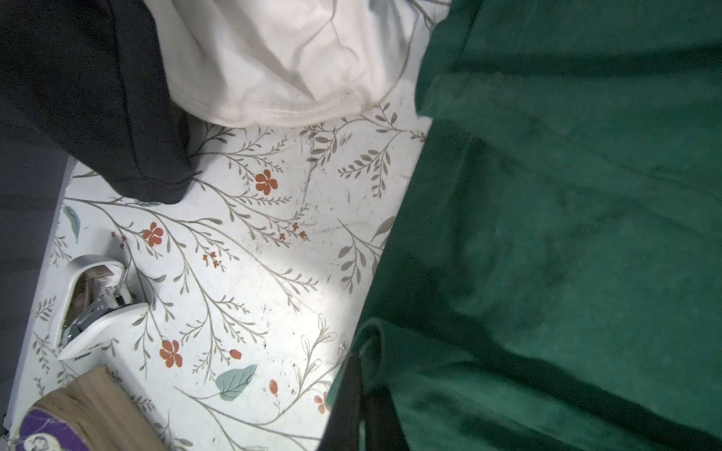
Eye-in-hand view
| distance camera to the point at (381, 228) | 6 inches. |
| camera-to-point at (154, 235) distance | 7 inches. |
| the point at (193, 267) camera range | 7 inches. |
| distance camera to the point at (82, 248) | 7 inches. |
